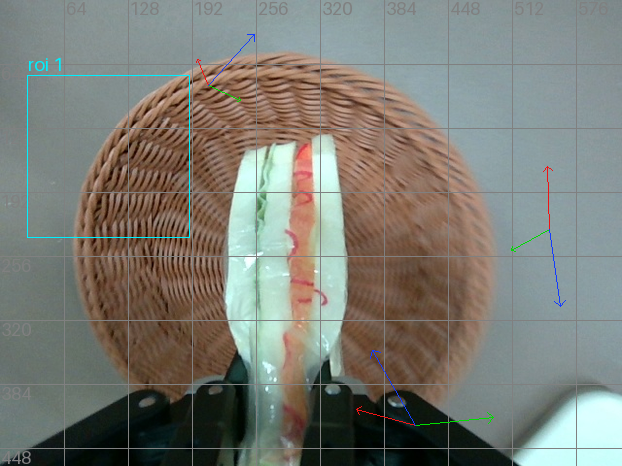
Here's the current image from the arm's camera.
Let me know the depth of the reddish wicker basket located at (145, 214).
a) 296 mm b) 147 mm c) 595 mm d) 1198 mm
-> a
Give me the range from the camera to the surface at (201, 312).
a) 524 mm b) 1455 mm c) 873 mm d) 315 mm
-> d
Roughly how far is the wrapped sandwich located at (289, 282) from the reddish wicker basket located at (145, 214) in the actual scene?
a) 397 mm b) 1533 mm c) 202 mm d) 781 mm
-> c
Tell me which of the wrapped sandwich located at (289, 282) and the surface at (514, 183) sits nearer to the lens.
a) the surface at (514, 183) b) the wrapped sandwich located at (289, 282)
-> b
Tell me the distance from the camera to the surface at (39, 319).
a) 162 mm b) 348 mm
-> b
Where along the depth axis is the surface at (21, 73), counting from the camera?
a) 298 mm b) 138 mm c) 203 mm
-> a
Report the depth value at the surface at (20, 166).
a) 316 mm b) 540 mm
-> a
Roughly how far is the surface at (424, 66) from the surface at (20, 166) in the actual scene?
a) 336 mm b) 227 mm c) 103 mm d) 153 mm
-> a
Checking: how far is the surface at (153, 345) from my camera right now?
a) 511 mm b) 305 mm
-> b
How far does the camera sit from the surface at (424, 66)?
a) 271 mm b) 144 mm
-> a
